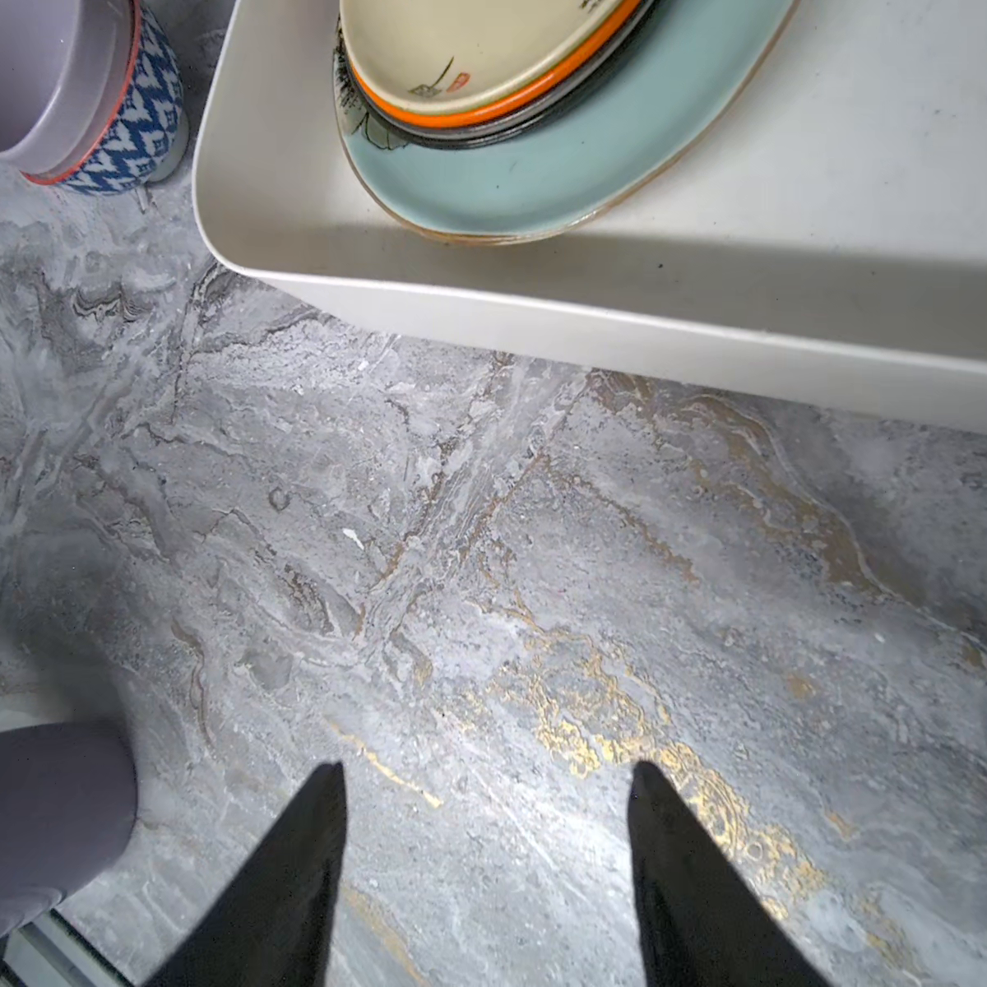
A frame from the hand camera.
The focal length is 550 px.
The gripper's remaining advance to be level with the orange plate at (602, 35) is 16.5cm.
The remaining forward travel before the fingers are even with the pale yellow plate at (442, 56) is 20.8cm.
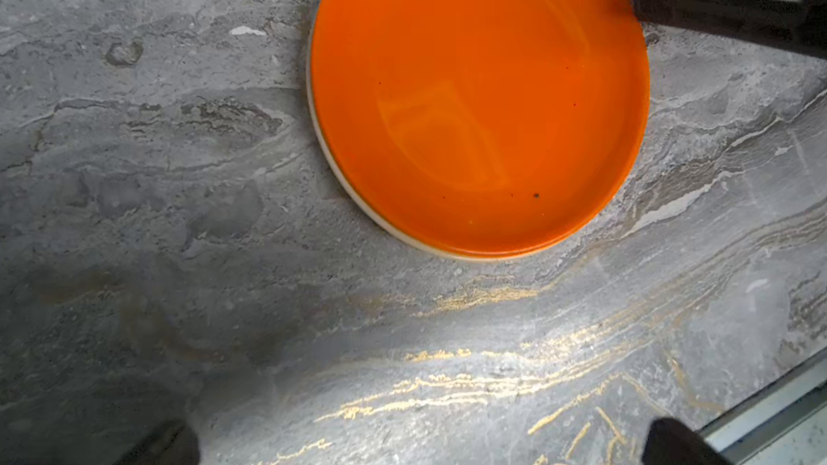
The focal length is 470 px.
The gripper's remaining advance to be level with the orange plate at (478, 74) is 15.9cm.
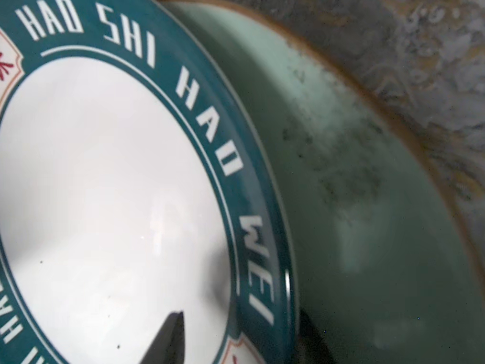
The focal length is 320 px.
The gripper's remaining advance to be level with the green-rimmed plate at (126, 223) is 3.7cm.
